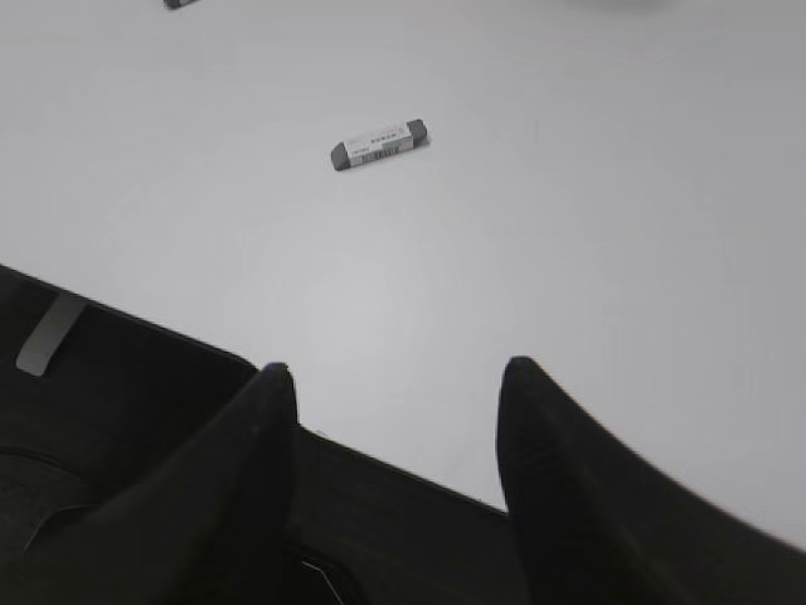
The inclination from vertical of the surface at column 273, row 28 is 90°.
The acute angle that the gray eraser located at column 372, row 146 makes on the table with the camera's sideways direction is 20°.
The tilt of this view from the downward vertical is 24°.
